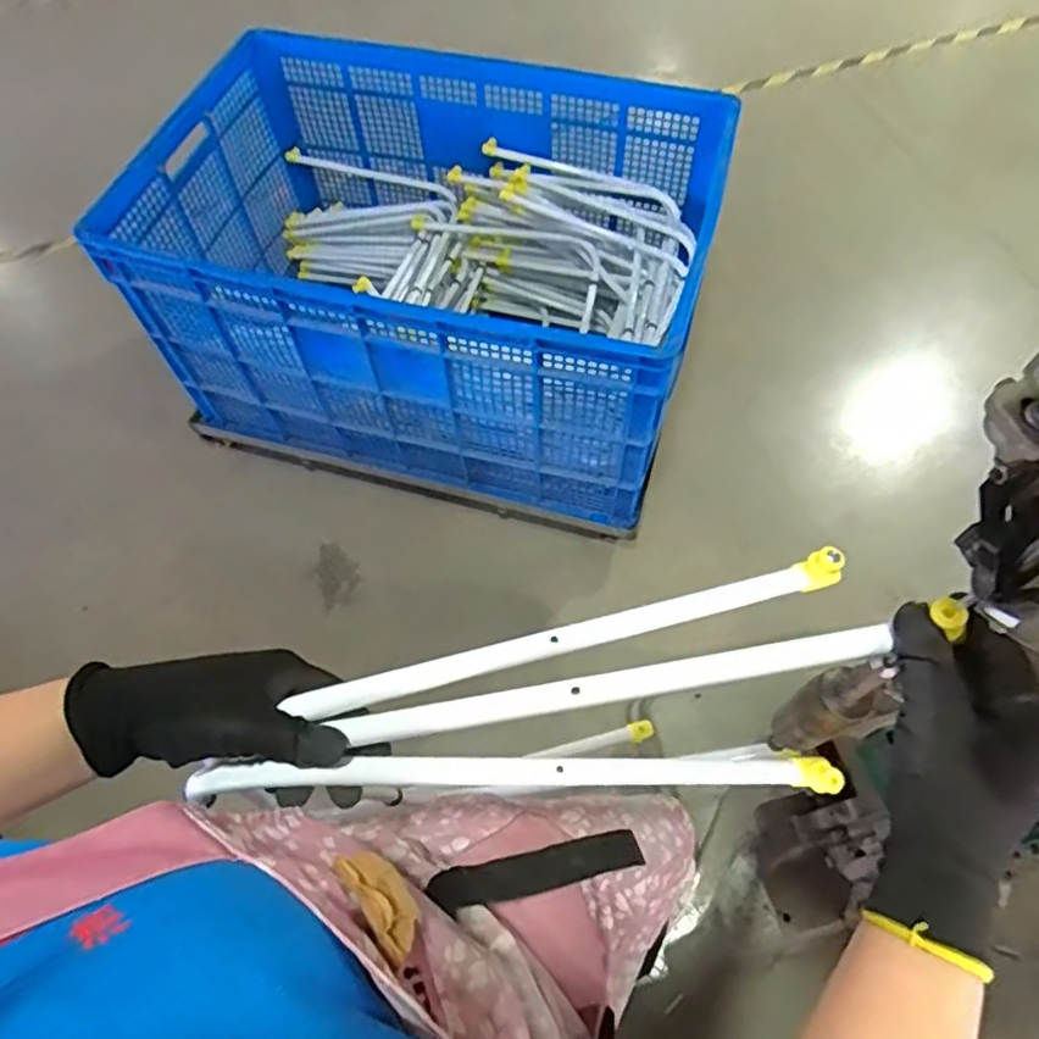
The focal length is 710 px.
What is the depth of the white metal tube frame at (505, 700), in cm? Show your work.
Opposite edges: (204, 804), (816, 636)
Real span ≈ 38.1 cm
Apparent span = √((816 - 204)² + (804 - 636)²) = 635 px
Depth = focal length × real span / apparent span = 710 × 38.1 / 635 = 42.6 cm
